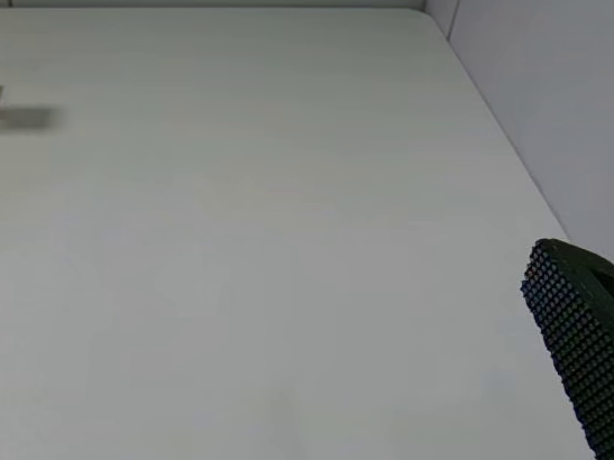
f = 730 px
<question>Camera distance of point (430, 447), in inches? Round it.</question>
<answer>14</answer>
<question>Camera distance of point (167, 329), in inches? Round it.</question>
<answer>15</answer>
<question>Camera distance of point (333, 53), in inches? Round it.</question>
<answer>29</answer>
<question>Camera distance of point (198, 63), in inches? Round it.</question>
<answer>27</answer>
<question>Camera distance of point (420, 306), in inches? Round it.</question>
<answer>17</answer>
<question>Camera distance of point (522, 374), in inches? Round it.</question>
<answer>16</answer>
